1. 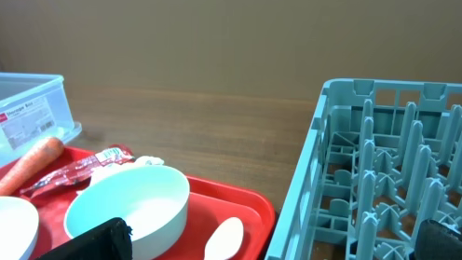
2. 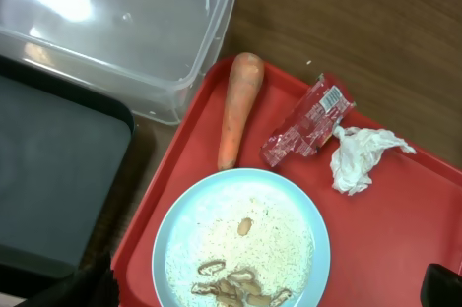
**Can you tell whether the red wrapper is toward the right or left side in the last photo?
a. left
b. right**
b

